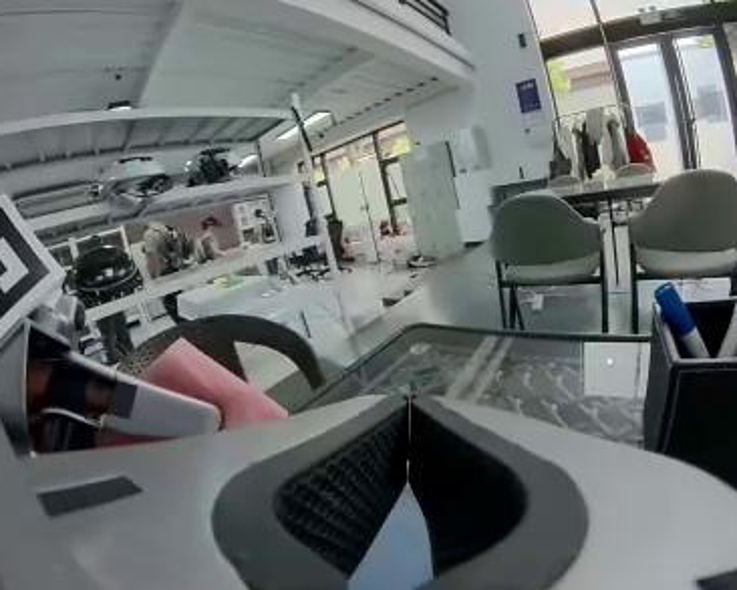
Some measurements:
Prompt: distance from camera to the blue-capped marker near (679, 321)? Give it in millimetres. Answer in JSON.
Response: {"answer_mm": 154}

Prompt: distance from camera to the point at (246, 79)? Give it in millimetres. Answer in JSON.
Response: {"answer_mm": 2962}

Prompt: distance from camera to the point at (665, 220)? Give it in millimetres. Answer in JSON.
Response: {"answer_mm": 708}

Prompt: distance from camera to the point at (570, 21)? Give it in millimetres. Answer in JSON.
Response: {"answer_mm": 2621}

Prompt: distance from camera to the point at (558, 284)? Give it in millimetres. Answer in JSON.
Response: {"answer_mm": 1151}

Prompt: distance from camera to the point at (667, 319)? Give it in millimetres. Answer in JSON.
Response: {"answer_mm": 159}

